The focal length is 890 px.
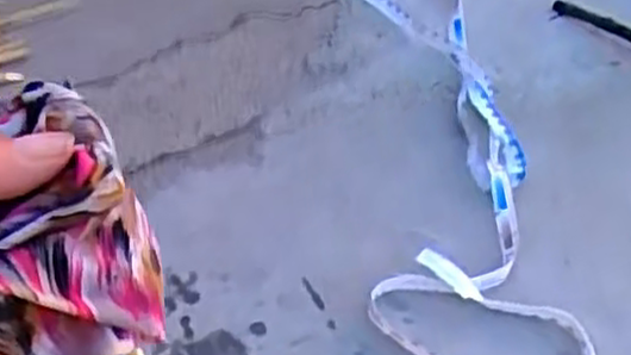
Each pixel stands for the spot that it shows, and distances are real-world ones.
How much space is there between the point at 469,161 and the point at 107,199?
0.64 m

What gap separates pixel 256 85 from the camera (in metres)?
0.93

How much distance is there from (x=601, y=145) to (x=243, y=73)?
37.0 centimetres

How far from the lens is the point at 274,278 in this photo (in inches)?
30.54

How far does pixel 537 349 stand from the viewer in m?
0.73

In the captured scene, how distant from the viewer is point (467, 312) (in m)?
0.75

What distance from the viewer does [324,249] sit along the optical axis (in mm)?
792

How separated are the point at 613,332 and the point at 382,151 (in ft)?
0.86

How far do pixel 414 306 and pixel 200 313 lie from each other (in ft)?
0.59

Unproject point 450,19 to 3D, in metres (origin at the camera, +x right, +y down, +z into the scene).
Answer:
(0.150, -0.175, 0.986)

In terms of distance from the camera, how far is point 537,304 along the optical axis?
2.498ft

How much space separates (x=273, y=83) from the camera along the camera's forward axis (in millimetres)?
934

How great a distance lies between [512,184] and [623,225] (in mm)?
106

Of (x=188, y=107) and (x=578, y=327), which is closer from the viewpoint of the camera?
(x=578, y=327)

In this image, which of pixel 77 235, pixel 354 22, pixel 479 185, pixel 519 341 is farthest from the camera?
pixel 354 22

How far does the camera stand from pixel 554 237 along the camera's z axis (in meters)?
0.81

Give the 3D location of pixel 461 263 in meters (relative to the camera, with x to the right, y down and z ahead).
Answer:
(0.128, 0.075, 0.793)

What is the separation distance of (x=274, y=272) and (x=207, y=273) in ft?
0.19

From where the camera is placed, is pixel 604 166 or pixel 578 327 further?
pixel 604 166

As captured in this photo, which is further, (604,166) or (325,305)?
(604,166)

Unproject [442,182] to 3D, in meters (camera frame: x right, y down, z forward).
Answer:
(0.119, 0.005, 0.843)

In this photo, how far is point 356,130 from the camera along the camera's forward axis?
34.78 inches

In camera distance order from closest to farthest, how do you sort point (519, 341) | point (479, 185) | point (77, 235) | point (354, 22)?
point (77, 235) < point (519, 341) < point (479, 185) < point (354, 22)
